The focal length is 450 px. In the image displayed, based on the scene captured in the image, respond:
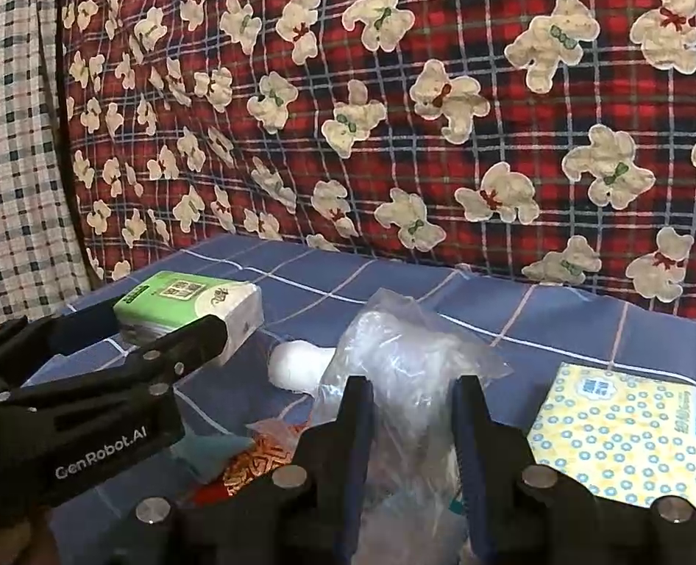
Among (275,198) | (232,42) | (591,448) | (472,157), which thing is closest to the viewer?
(591,448)

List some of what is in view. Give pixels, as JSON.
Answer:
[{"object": "crumpled clear plastic bag", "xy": [404, 363]}]

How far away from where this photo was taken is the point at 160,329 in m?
0.208

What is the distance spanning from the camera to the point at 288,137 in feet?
1.580

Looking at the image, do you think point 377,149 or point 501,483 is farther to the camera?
point 377,149

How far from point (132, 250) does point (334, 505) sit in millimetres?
895

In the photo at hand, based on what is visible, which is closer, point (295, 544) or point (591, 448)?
point (295, 544)

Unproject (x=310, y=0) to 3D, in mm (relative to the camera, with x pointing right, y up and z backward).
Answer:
(-46, 282, -391)

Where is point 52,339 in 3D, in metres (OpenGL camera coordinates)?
(-0.148, -0.029, -0.189)

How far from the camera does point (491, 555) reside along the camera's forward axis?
0.064m

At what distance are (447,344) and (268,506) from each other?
0.229 feet

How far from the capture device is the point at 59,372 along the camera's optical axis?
1.155 ft

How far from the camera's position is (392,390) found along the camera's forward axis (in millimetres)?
121

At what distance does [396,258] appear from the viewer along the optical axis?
1.626 ft

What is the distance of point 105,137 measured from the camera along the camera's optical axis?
2.523 ft

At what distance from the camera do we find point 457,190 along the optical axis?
1.304 feet

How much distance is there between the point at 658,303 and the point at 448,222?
216 millimetres

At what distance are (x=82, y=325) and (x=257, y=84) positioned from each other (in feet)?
1.212
